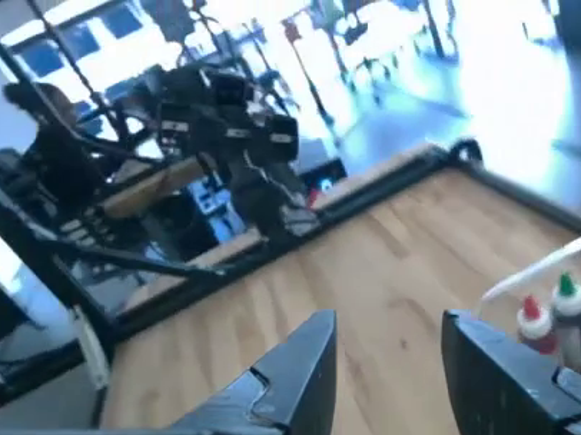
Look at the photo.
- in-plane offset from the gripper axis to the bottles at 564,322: Right 0.179 m, then down 0.147 m
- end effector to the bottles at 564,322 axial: 0.276 m
